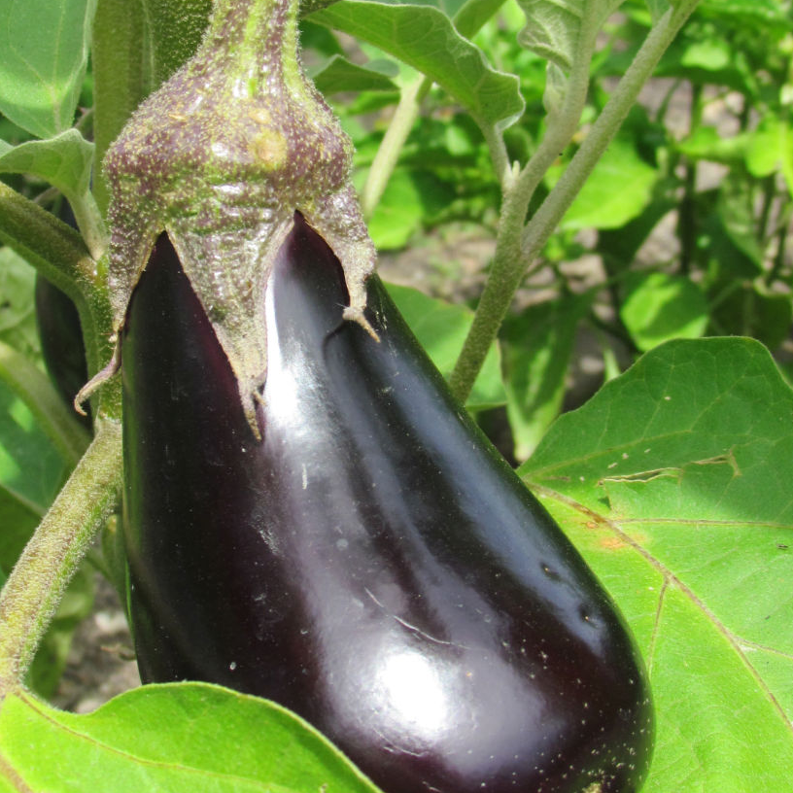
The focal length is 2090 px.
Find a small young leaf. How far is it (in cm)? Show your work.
Position in the image: (431, 54)
Edge pixels: (333, 3), (522, 110)
Span in pixels = sqrt((522 - 333)**2 + (110 - 3)**2) = 217 px
True span ~ 4.8 cm
Distance from the camera = focal length * true span / span in pixels = 2090 * 4.8 / 217 = 46.2 cm
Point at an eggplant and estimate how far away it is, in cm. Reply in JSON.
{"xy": [377, 570], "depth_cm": 39.1}
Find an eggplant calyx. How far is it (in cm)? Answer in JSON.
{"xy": [239, 145], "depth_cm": 38.8}
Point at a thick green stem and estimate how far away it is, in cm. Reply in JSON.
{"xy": [50, 566], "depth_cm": 43.6}
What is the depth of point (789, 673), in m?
0.44
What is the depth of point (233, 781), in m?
0.37
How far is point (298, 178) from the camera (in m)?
0.39
